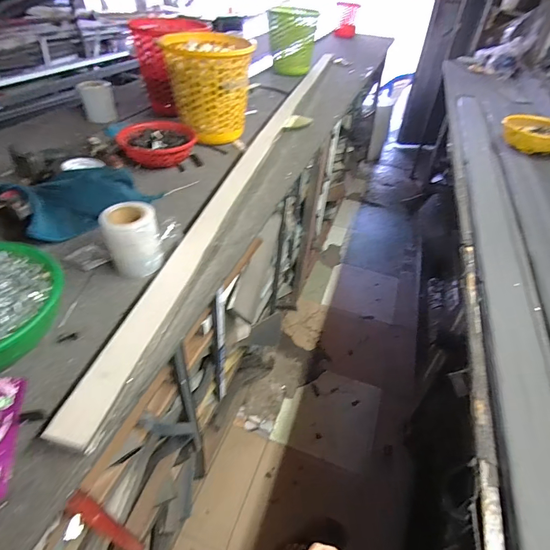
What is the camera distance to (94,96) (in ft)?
3.514

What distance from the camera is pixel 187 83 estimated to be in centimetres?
91.3

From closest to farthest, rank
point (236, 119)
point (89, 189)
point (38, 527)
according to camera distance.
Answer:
point (38, 527)
point (89, 189)
point (236, 119)

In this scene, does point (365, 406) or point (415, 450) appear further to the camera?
point (365, 406)

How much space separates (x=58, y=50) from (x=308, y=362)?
234.5cm

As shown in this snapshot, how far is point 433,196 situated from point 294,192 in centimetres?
125.9

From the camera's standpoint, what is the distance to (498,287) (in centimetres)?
77.1

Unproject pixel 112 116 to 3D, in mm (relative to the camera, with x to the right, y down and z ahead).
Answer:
(-507, -496, 1119)

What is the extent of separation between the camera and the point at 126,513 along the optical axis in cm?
74.7

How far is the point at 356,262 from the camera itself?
225.5 cm

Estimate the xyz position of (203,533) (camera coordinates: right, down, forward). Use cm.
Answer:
(-23.4, 84.7, 117.4)

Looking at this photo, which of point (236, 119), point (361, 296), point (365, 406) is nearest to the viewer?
point (236, 119)

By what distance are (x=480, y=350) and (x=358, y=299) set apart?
1381 mm

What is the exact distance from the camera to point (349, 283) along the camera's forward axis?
82.65 inches

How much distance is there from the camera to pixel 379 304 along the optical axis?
197.5cm

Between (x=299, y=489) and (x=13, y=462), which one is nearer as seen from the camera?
(x=13, y=462)

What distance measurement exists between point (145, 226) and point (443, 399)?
1.037 meters

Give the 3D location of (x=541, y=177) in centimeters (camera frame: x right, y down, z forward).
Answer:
(87.6, -32.2, 117.6)

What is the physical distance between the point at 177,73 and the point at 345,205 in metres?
1.919

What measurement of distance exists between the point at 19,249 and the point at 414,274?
1969mm

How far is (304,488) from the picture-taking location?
1.260 metres

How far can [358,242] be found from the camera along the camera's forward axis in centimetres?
248.3
